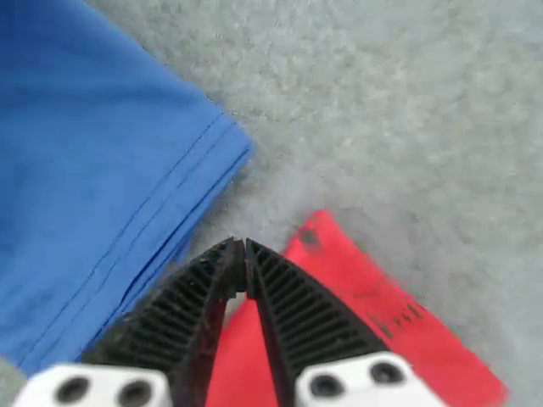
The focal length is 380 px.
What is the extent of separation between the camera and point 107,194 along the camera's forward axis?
0.624 feet

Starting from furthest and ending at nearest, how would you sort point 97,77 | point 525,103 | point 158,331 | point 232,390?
point 525,103, point 232,390, point 97,77, point 158,331

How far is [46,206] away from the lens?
0.19 metres

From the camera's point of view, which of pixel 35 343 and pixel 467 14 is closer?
pixel 35 343

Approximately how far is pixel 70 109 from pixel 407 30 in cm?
18.3

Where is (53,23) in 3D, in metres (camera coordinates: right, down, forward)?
(-0.094, -0.078, 0.171)

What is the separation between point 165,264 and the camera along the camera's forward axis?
19.6cm

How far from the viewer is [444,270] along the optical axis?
0.840 ft

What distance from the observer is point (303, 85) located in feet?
0.69

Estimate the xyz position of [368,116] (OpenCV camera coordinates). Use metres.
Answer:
(0.059, -0.048, 0.222)

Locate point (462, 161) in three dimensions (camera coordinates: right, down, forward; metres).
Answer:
(0.123, -0.024, 0.243)

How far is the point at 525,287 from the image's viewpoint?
27.7cm

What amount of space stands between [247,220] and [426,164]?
0.12 metres

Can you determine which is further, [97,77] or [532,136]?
[532,136]

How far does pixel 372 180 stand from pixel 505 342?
0.556 ft

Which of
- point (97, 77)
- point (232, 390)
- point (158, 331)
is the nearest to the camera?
point (158, 331)

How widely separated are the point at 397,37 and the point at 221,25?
0.10 meters

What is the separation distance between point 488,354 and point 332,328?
25.2 cm

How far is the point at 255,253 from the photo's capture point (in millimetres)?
129

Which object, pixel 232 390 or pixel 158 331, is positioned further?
pixel 232 390

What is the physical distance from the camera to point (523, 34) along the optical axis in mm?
236

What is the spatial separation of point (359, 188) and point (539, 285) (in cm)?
16.6

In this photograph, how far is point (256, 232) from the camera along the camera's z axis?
0.719ft
